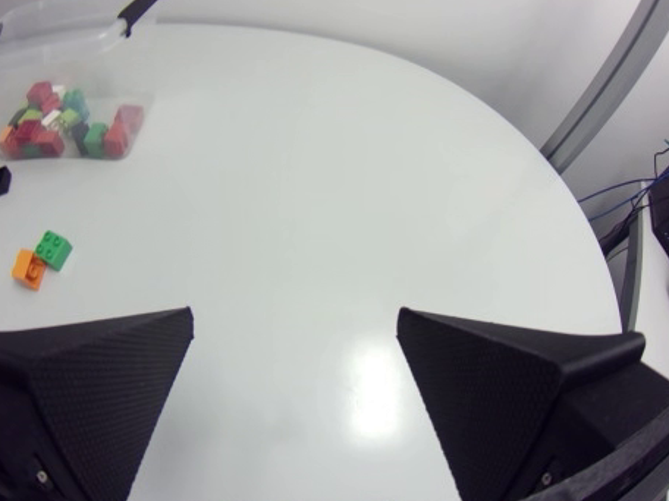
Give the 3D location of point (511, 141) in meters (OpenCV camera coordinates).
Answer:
(0.345, -0.202, 0.554)

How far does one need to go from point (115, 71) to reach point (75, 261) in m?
0.20

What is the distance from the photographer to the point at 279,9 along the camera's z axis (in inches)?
21.17

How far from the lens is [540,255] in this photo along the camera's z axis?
422mm

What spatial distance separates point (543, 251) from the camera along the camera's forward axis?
0.43 meters

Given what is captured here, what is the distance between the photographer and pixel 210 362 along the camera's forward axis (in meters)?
0.26

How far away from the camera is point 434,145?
1.564ft

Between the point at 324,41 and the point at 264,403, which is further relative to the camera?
the point at 324,41

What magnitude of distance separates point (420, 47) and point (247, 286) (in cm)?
62.7

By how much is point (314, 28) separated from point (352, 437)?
0.70 metres

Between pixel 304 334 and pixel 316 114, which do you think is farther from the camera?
pixel 316 114

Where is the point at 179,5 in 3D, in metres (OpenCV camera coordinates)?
(-0.310, -0.512, 0.499)

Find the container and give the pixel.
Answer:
(49, 43)

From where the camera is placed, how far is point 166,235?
12.11 inches

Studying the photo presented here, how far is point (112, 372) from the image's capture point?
0.06 m

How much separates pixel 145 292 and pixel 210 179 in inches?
5.85

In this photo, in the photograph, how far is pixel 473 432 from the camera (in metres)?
0.07

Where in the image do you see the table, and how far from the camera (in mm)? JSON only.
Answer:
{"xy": [300, 204], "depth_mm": 364}
